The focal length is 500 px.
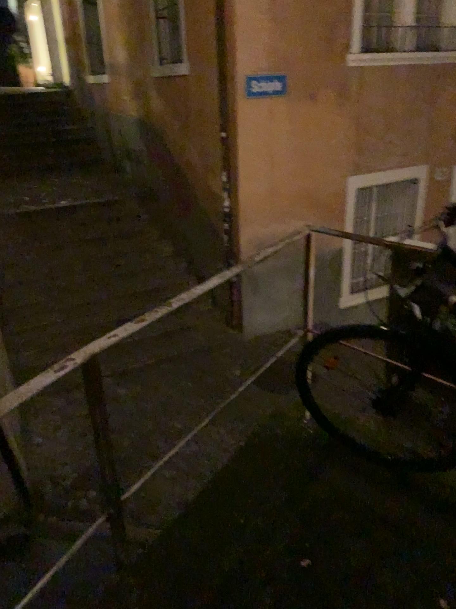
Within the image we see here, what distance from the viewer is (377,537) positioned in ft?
5.50

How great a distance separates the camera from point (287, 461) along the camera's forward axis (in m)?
2.05

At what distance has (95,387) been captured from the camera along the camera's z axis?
114 cm

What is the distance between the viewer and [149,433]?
177 inches

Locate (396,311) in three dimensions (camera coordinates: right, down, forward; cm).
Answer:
(57, 5, 169)

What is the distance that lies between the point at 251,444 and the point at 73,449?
2740mm

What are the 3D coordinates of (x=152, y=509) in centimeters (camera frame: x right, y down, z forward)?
(-53, 149, 353)

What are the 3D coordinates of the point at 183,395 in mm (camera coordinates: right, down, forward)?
(-437, 961, 4969)

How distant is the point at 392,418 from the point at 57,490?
2884 millimetres

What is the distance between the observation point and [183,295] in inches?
53.0

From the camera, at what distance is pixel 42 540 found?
312 cm

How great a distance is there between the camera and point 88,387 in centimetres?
114

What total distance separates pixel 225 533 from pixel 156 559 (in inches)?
9.6

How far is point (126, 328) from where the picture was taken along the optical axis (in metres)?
1.17

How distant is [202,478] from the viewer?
12.5ft
